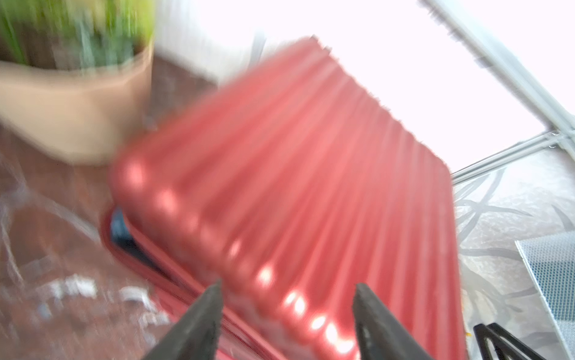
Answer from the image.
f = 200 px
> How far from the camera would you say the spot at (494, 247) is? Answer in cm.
~63.9 centimeters
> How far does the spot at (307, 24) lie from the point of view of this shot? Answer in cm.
~44.1 centimeters
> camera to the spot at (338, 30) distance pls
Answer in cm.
~44.4 centimeters
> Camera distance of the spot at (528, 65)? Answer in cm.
~43.1 centimeters
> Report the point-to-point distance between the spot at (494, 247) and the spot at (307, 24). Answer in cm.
~81.4 centimeters
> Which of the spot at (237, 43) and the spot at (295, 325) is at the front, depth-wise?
The spot at (295, 325)
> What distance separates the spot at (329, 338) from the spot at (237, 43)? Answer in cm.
~54.9 centimeters
